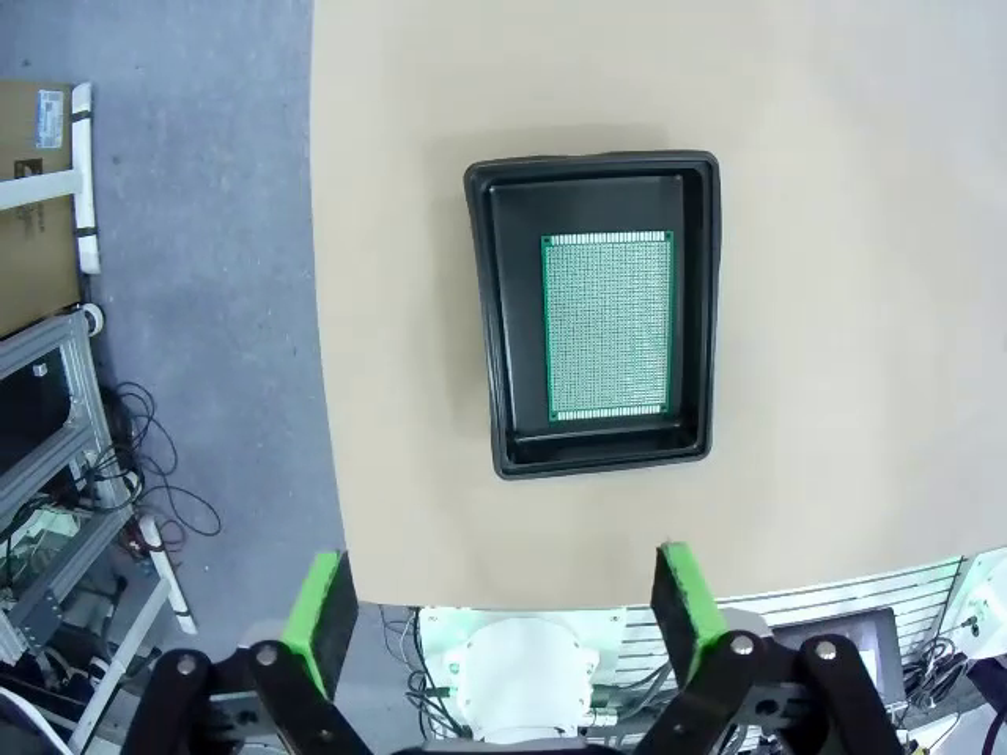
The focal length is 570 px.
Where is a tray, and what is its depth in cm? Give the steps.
Pixel: (490, 315)
Edge pixels: (483, 322), (716, 299)
Size in pixels = sqrt((716 - 483)^2 + (322 - 299)^2) = 234 px
Physical size ≈ 13.5 cm
Depth = focal length * physical size / size in pixels = 570 * 13.5 / 234 = 32.9 cm
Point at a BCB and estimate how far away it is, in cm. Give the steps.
Pixel: (608, 324)
Edge pixels: (544, 328), (672, 323)
Size in pixels = sqrt((672 - 544)^2 + (328 - 323)^2) = 128 px
Physical size ≈ 8.1 cm
Depth = focal length * physical size / size in pixels = 570 * 8.1 / 128 = 36.1 cm
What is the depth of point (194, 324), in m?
1.26
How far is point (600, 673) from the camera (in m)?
0.65
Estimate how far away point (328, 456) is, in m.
1.41
